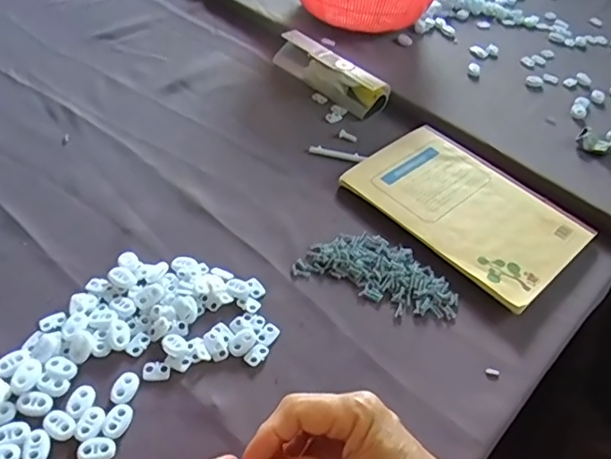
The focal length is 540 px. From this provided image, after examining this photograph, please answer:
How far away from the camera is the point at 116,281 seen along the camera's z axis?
0.427m

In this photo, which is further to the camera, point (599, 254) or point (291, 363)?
point (599, 254)

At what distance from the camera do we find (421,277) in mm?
466

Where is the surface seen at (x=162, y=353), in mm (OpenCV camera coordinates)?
(-104, 90, 393)

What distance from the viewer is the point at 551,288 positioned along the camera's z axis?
475mm

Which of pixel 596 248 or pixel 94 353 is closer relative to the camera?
pixel 94 353

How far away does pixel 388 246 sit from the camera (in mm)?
487

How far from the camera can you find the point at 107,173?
1.727 ft

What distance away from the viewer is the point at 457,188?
540 mm

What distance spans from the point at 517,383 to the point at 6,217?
0.446m

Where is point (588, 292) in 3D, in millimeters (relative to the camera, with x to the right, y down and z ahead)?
(253, 56, 486)

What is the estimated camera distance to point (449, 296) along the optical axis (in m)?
0.457

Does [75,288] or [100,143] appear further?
[100,143]

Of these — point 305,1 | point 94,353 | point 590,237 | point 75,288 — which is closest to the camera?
point 94,353

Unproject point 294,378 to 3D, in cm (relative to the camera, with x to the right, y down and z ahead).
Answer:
(-0.8, 10.9, 39.7)

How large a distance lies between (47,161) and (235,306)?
257mm

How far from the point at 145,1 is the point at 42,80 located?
9.68 inches

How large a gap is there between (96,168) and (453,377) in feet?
1.243

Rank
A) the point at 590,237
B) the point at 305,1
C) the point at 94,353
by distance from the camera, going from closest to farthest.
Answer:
the point at 94,353
the point at 590,237
the point at 305,1

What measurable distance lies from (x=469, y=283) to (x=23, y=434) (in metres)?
0.354

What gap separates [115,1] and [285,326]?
0.610m

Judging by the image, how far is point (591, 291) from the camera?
0.487 metres

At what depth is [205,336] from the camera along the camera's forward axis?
1.335 feet
